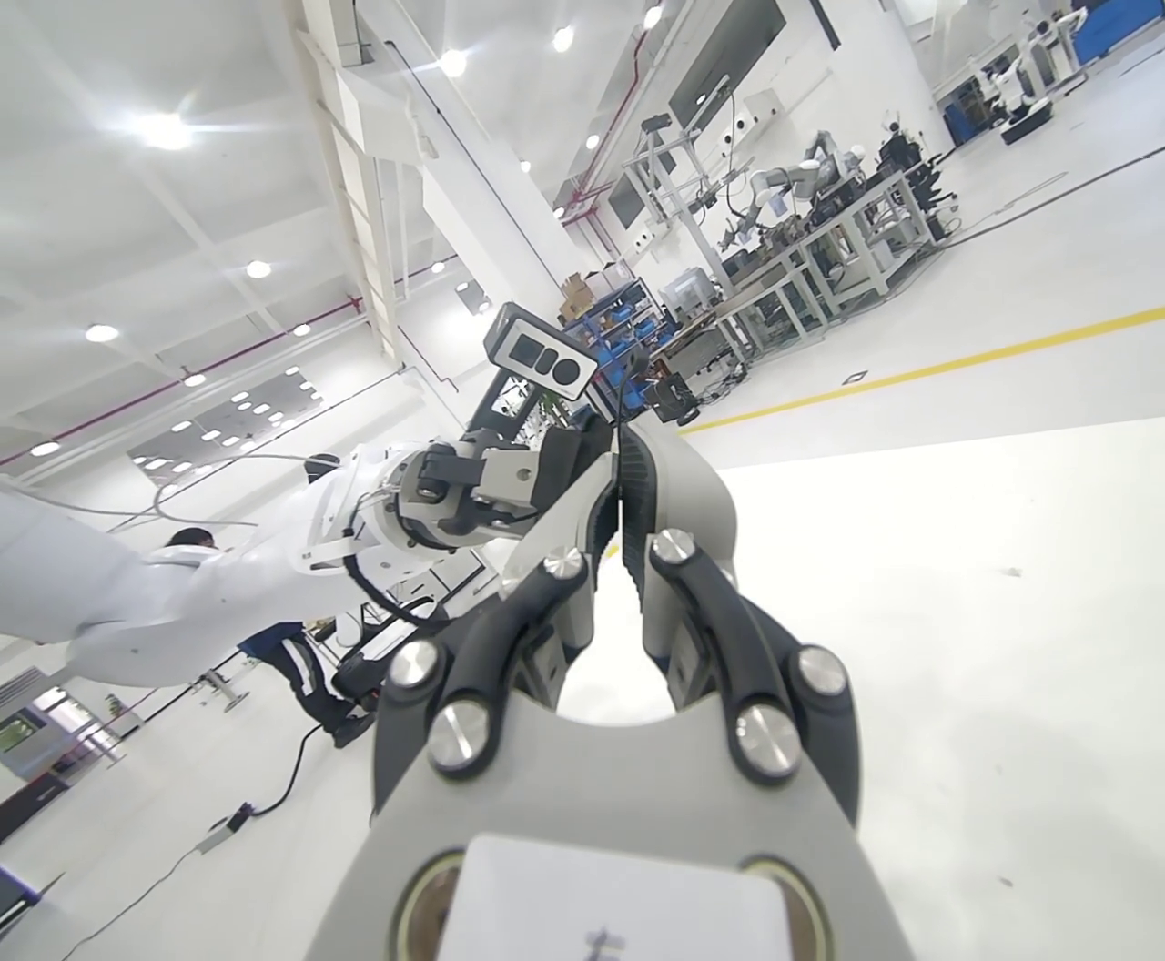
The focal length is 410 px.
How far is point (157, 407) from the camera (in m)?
5.338
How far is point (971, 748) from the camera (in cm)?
22.3
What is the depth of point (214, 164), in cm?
371.9
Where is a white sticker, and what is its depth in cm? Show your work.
Position in the image: (528, 899)
Edge pixels: (455, 897), (782, 897)
Size in pixels = 782 - 455 = 327 px
Real size ≈ 3.5 cm
Depth = focal length × real size / size in pixels = 410 × 3.5 / 327 = 4.4 cm
